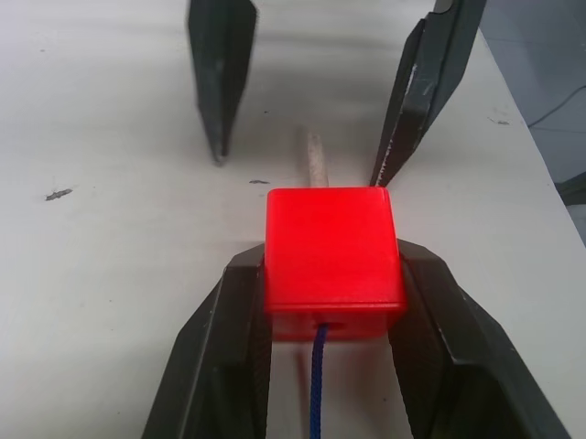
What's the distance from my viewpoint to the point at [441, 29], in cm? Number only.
9.5

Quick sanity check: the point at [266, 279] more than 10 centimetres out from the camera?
no

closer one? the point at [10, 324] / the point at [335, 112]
point at [10, 324]

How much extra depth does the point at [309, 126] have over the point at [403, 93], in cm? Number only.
2.7

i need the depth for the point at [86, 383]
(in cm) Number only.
8.2

